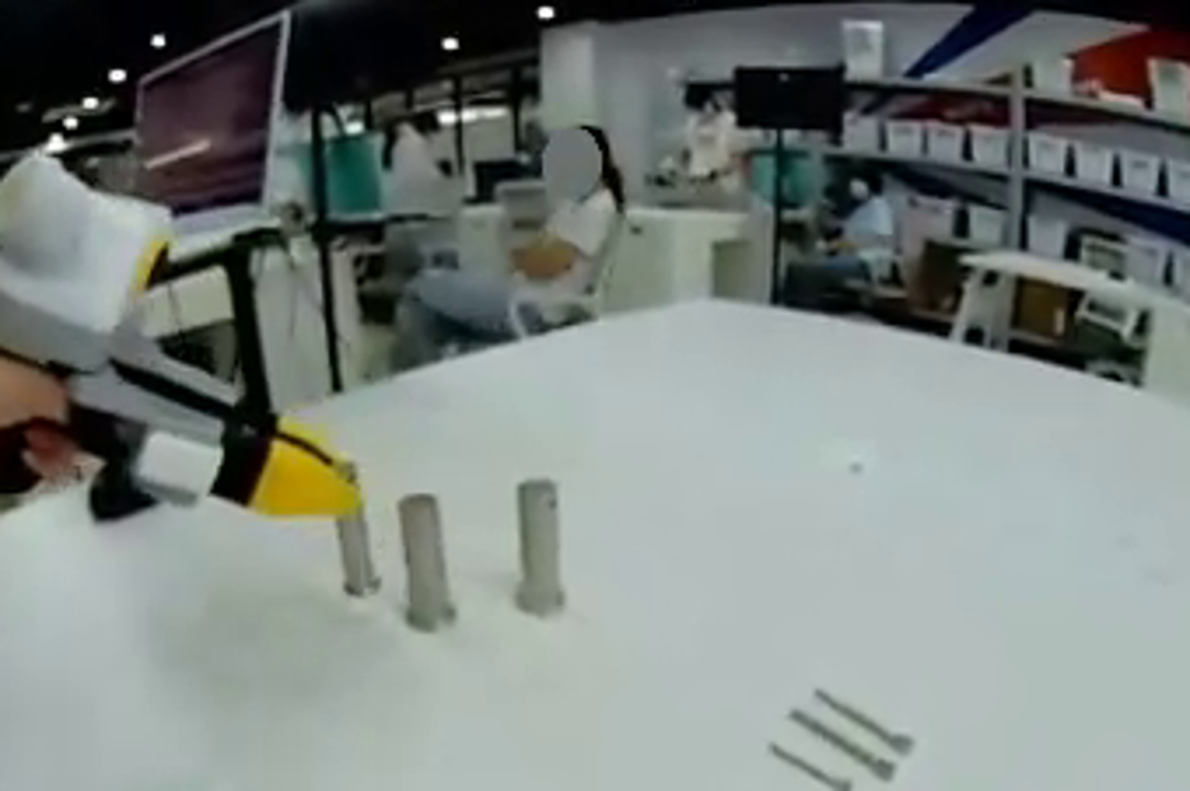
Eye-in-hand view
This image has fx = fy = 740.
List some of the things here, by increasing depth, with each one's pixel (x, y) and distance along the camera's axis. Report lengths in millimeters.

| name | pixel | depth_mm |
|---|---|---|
| metal cylinder | [428, 603] | 356 |
| metal cylinder | [540, 586] | 365 |
| metal cylinder | [351, 530] | 384 |
| computer monitor | [204, 120] | 749 |
| white storage box | [1093, 162] | 3404 |
| white storage box | [1048, 155] | 3621 |
| white storage box | [988, 145] | 3906 |
| white storage box | [985, 222] | 4125 |

